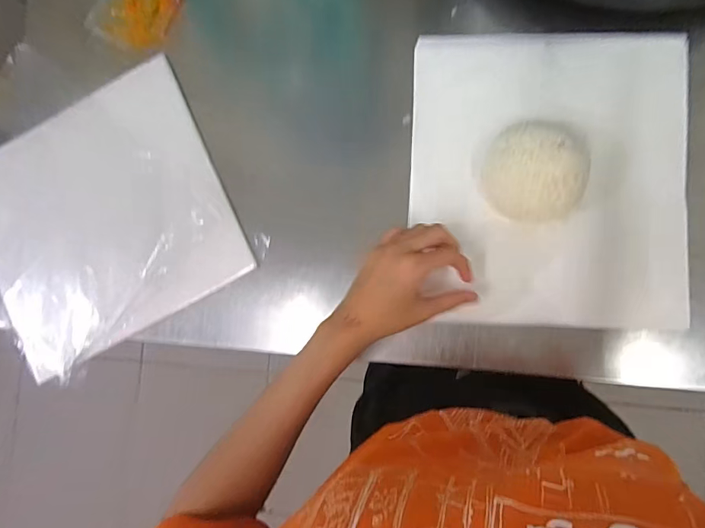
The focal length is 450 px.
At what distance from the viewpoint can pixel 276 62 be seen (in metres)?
0.690

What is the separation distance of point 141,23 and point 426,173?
36.1cm

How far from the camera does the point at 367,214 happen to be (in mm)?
859

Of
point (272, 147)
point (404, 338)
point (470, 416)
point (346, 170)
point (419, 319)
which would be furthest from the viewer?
point (346, 170)

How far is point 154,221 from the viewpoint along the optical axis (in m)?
0.488

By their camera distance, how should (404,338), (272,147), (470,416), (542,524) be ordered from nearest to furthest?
(542,524) → (470,416) → (404,338) → (272,147)

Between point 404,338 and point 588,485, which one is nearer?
point 588,485

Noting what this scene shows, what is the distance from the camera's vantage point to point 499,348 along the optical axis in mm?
419

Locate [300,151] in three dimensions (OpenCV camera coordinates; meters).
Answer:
(-0.084, -0.186, 0.764)

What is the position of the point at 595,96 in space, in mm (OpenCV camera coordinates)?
(229, -157, 418)

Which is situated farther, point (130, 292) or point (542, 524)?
point (130, 292)

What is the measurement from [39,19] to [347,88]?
410 mm

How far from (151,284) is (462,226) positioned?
319 mm

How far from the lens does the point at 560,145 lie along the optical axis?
1.257 ft

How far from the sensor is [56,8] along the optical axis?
0.534 metres

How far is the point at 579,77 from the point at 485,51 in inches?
3.68

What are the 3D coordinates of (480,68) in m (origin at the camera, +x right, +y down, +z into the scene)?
(0.127, -0.193, 0.447)

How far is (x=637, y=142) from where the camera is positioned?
409 mm

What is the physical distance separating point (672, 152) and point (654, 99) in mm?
52

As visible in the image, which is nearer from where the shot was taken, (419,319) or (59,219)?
(419,319)

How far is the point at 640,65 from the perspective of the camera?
0.413 m

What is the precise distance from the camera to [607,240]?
406 millimetres

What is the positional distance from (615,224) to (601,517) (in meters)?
0.297
